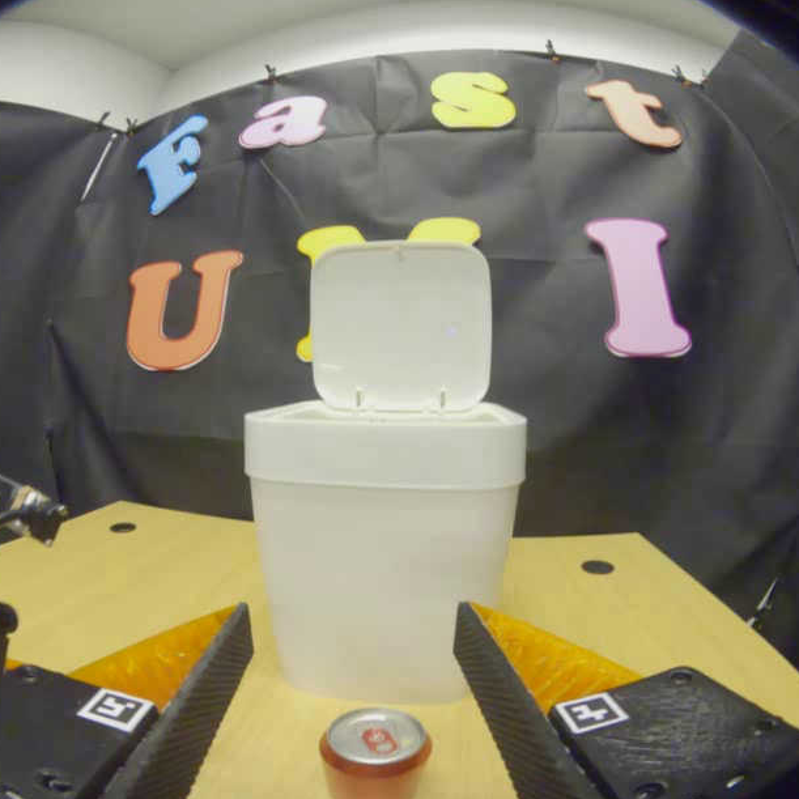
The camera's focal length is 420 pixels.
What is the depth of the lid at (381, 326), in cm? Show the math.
Physical span ≈ 18.8 cm
Edges: (311, 326), (491, 326)
Apparent span = 491 - 311 = 180 px
Distance = focal length × physical span / apparent span = 420 × 18.8 / 180 = 43.9 cm
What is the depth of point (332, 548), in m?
0.279
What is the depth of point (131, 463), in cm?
88.2
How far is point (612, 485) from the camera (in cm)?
65.0
